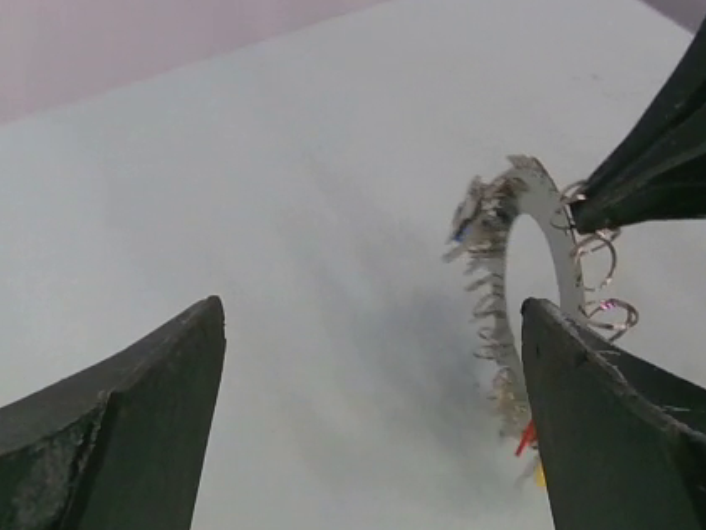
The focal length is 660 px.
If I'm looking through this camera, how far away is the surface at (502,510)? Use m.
0.420 m
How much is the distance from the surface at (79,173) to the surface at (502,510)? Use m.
0.447 m
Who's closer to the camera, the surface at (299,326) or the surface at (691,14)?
The surface at (299,326)
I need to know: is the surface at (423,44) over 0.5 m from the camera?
Yes
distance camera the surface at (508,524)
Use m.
0.414 m
